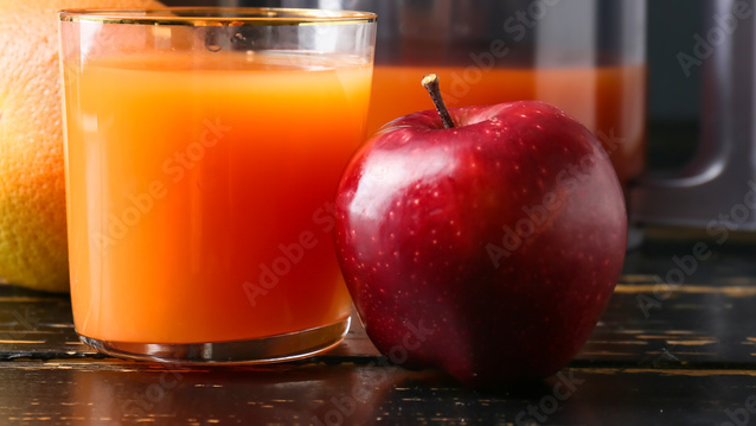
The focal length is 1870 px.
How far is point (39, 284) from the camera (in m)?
0.559
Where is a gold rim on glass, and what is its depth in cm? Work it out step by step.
Position in the image: (219, 16)
Edge pixels: (58, 16), (376, 16)
Size in pixels = 376 - 58 = 318 px
Real size: about 8.5 cm
Depth = focal length * real size / size in pixels = 1870 * 8.5 / 318 = 50.0 cm
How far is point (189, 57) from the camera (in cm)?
48.4
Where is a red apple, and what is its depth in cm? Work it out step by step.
Position in the image: (481, 240)
Edge pixels: (339, 256), (623, 223)
Size in pixels = sqrt((623 - 339)^2 + (256 - 223)^2) = 286 px
Real size: about 7.2 cm
Depth = focal length * real size / size in pixels = 1870 * 7.2 / 286 = 47.1 cm
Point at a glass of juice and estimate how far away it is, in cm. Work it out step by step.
Position in the image: (211, 177)
Edge pixels: (192, 360), (225, 8)
Size in pixels = sqrt((225 - 192)^2 + (360 - 8)^2) = 354 px
Real size: about 9.2 cm
Depth = focal length * real size / size in pixels = 1870 * 9.2 / 354 = 48.6 cm
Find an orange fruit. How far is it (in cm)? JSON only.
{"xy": [2, 128], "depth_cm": 54.0}
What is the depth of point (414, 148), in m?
0.475
